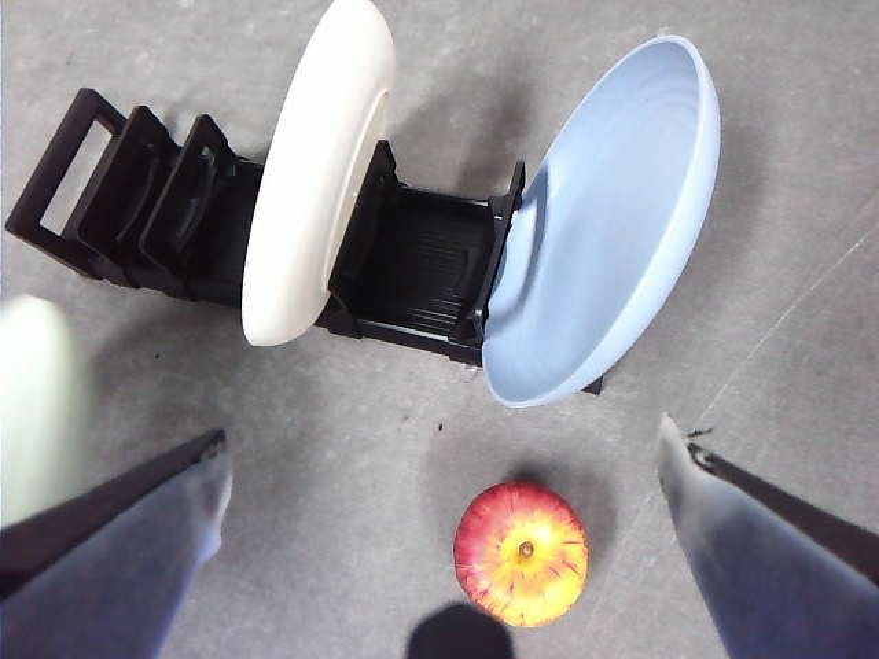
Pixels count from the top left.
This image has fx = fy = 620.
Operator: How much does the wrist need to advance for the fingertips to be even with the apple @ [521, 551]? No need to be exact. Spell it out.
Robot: Thirteen centimetres
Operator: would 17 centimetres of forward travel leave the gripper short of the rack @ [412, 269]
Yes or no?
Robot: Yes
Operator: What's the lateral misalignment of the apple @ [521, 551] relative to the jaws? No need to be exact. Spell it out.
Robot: Right by four centimetres
